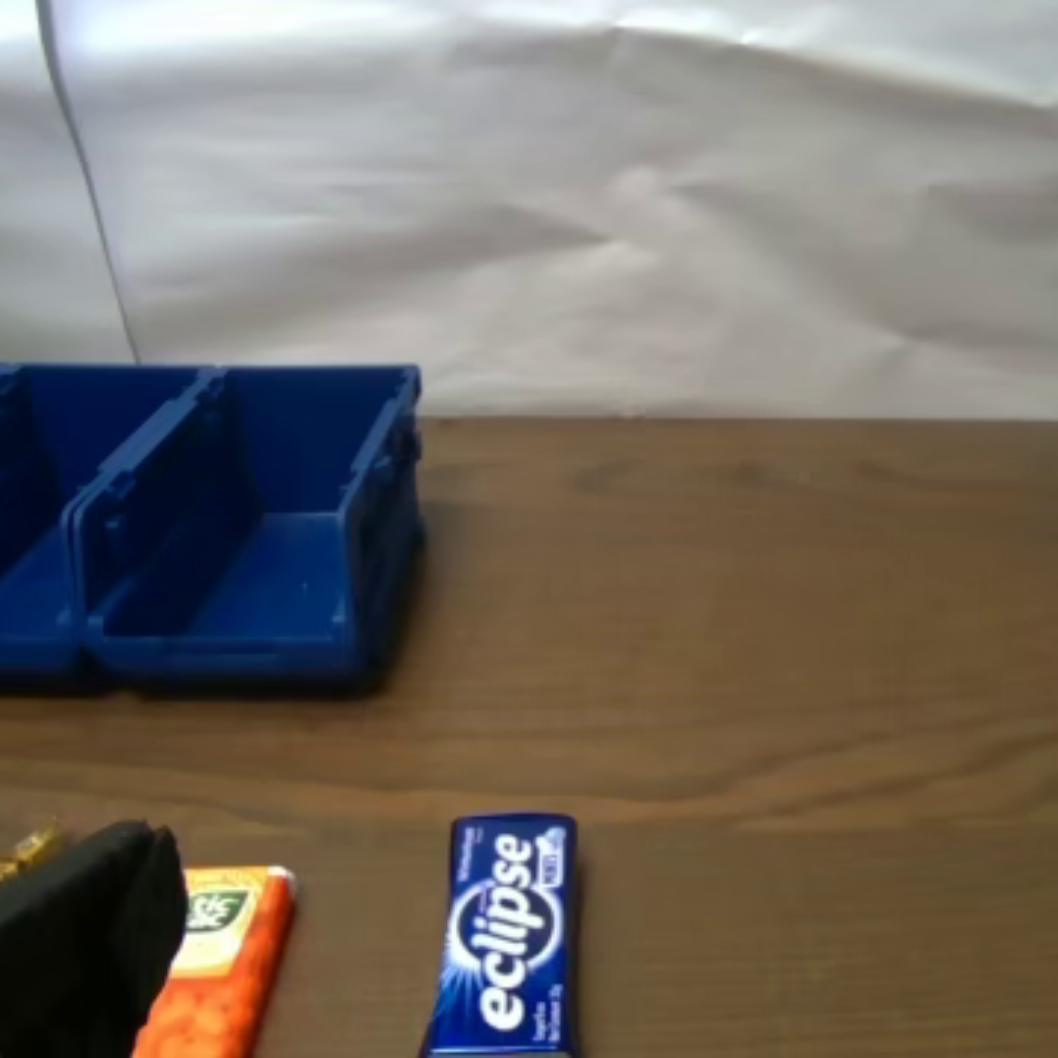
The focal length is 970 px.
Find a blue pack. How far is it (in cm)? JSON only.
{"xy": [505, 938], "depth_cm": 26.3}
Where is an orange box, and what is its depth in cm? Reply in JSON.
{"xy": [225, 941], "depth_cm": 26.9}
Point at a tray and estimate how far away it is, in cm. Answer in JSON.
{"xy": [72, 529], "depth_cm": 34.8}
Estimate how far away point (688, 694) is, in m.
0.387
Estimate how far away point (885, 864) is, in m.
0.314
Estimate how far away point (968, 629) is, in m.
0.429
